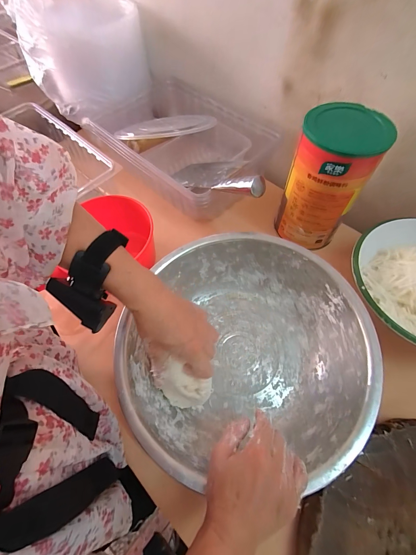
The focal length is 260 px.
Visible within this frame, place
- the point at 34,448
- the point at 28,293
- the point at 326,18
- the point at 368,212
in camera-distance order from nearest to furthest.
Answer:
1. the point at 28,293
2. the point at 34,448
3. the point at 326,18
4. the point at 368,212

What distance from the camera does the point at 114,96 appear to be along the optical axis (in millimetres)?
607

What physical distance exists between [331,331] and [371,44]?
438 mm

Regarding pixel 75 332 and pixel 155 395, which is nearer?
pixel 155 395

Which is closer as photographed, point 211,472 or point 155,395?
point 211,472

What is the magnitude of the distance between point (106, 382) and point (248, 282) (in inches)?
11.92

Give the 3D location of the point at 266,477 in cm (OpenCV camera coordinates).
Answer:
(5.5, 18.8, 24.2)

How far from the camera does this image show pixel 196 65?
631 mm

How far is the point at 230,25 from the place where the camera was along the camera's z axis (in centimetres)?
54.5

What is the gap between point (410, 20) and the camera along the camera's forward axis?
1.144 ft

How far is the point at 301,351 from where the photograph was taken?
436 mm

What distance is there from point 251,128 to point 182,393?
573 millimetres

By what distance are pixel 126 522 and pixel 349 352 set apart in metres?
0.374

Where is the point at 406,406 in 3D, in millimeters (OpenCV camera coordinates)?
(307, 199, 397)

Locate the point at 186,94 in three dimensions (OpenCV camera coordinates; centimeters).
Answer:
(-5.6, -47.2, 66.5)

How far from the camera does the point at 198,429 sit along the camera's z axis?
1.236ft

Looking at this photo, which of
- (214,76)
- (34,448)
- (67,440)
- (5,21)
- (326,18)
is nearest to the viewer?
(34,448)

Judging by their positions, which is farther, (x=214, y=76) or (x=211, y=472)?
(x=214, y=76)

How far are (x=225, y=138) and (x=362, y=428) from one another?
2.098 ft

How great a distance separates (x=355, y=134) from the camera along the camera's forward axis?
1.151ft

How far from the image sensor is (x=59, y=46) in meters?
0.535

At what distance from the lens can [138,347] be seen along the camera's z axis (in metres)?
0.384

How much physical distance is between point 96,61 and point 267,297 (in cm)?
61.9
